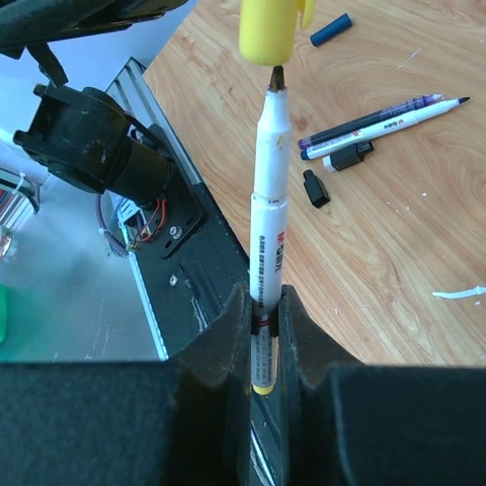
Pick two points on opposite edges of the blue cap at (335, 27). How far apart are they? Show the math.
Real span ≈ 4.1 cm
Endpoints: (312, 43), (350, 18)
Span in the image = sqrt((350 - 312)^2 + (43 - 18)^2) = 45 px
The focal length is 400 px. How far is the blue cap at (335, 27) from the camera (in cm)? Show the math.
Distance from the camera = focal length * real span / span in the image = 400 * 4.1 / 45 = 36.4 cm
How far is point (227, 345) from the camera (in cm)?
8.7
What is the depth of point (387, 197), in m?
0.290
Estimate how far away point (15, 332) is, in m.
0.579
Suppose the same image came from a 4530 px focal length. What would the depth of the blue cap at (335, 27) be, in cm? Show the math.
Distance from the camera = focal length * real span / span in the image = 4530 * 4.1 / 45 = 412.7 cm
